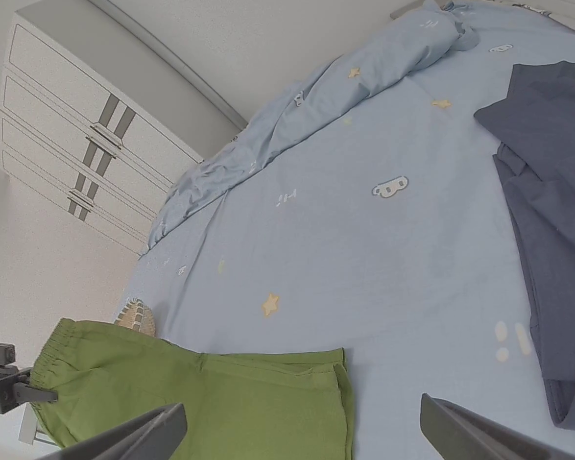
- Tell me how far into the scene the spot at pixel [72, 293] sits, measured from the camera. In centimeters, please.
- 216.4 centimeters
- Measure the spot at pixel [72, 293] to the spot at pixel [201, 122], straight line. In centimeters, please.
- 225.2 centimeters
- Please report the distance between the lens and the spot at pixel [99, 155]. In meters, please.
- 1.478 meters
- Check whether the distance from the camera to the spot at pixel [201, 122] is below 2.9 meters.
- yep
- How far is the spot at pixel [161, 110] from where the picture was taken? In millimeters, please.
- 1328 millimeters
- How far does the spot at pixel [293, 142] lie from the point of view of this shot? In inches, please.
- 26.7 inches
